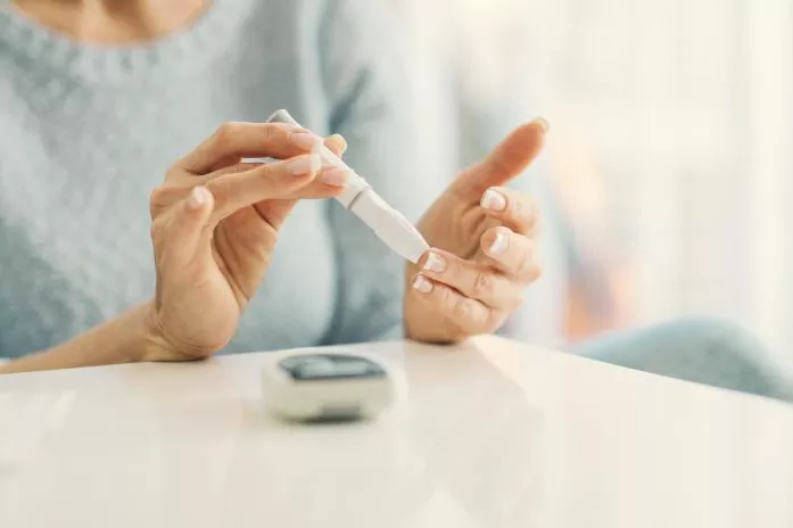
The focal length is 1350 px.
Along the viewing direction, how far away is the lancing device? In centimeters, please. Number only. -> 68.7
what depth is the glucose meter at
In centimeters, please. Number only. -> 57.3
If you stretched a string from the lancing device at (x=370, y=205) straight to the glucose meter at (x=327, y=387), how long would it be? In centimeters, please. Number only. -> 14.2
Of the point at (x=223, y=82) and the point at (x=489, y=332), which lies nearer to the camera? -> point at (x=489, y=332)
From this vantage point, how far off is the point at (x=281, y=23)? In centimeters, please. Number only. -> 97.4
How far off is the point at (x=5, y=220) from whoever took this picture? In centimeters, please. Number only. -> 88.5
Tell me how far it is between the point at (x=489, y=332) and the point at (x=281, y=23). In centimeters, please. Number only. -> 32.0
